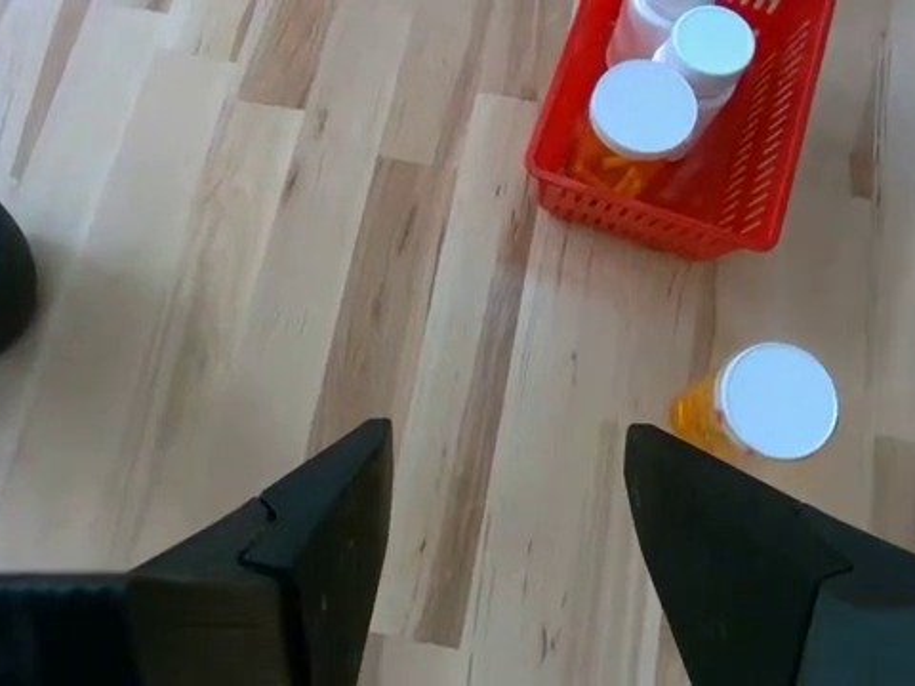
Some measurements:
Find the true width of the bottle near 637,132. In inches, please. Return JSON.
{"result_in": 1.7}

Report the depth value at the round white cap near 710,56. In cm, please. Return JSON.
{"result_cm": 26.1}

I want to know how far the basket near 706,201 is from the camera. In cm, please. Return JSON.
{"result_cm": 32.2}

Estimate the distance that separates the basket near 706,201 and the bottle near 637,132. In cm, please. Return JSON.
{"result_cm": 8.7}

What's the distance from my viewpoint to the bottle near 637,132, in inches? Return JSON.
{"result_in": 10.1}

